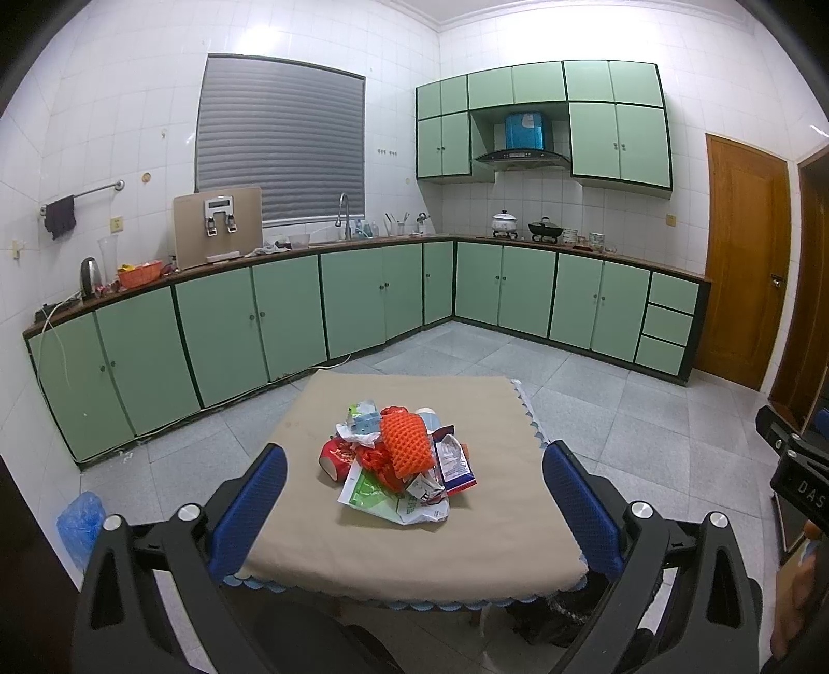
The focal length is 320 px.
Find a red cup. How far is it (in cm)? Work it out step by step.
Pixel: (337, 459)
Edges: (320, 452), (350, 464)
Apparent span = sqrt((350 - 320)^2 + (464 - 452)^2) = 32 px
Real span: about 5.3 cm
Depth = focal length * real span / apparent span = 320 * 5.3 / 32 = 53.0 cm
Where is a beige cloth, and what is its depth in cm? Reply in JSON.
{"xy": [311, 519], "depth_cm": 42.1}
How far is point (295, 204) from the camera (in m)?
2.001
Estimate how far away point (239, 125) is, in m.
1.465
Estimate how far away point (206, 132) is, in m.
1.327
